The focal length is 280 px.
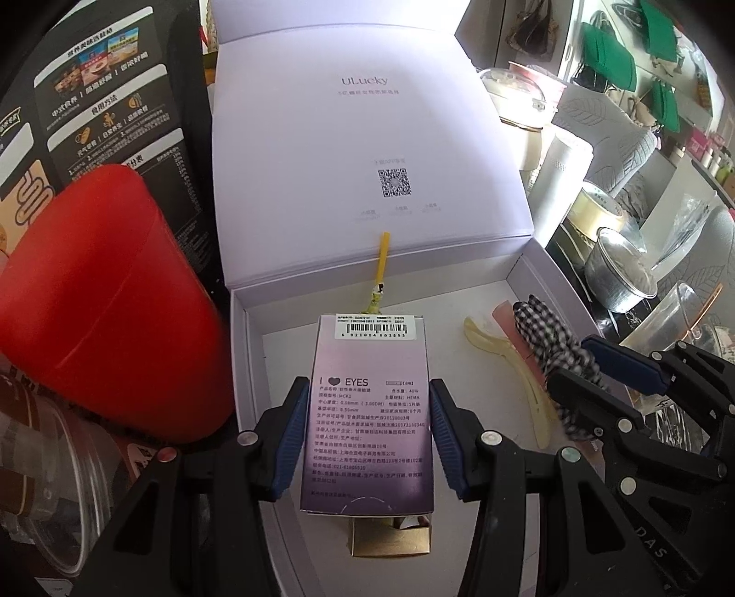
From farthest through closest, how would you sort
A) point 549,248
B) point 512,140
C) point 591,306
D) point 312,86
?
point 549,248 > point 591,306 > point 512,140 > point 312,86

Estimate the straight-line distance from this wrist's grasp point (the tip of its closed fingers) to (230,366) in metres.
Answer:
0.082

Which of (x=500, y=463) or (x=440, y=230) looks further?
(x=440, y=230)

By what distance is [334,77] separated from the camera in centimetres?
15.0

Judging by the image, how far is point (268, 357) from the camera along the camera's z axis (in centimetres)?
18.4

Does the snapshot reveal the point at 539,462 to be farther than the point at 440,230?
No

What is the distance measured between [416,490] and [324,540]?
3.43 inches

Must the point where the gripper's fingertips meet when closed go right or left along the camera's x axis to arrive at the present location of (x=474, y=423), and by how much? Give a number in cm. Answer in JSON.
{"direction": "right", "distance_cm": 3.7}

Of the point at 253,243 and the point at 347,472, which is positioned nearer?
the point at 347,472

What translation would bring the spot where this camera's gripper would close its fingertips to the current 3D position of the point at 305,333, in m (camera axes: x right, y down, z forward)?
(-0.043, -0.019, 0.065)

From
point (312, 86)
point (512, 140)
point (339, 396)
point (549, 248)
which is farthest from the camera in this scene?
point (549, 248)

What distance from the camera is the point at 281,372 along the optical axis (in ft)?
0.589

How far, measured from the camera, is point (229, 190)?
14.3 cm

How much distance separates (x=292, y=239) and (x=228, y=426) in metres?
0.127

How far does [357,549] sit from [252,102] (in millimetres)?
261

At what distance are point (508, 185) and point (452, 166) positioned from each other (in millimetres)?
50

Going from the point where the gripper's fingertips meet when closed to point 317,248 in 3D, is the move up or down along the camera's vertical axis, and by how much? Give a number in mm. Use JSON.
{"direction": "up", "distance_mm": 70}

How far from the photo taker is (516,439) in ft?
0.518

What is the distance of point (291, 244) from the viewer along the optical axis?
153mm

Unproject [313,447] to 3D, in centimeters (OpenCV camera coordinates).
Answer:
(-2.0, 5.2, 9.7)

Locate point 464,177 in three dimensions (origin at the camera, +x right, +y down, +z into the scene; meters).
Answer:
(0.068, -0.093, 0.171)

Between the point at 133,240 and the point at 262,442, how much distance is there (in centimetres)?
8.1

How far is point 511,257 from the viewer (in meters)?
0.203

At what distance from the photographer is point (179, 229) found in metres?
0.158

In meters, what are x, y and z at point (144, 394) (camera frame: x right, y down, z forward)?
(-0.093, 0.035, 0.087)

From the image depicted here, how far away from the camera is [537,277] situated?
193 mm

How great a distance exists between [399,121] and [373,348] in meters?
0.152
